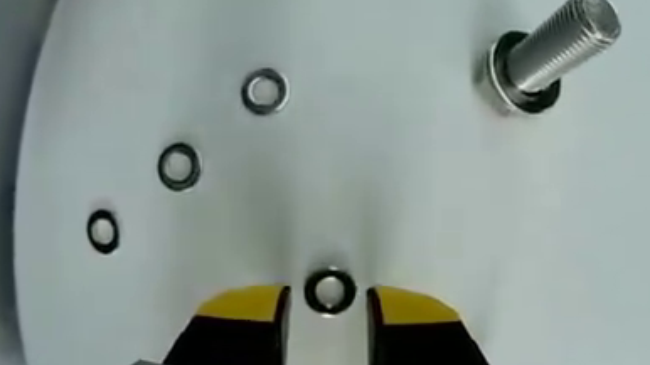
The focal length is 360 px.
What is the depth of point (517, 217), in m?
0.127
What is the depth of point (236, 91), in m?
0.138
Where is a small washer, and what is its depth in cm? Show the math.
Location: (265, 74)
Endpoints: (241, 91), (288, 91)
Size in pixels = 288 - 241 = 47 px
Real size ≈ 1.9 cm
Depth = focal length * real size / size in pixels = 360 * 1.9 / 47 = 14.6 cm
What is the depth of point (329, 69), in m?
0.140
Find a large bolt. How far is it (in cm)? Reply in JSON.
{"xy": [524, 69], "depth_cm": 11.2}
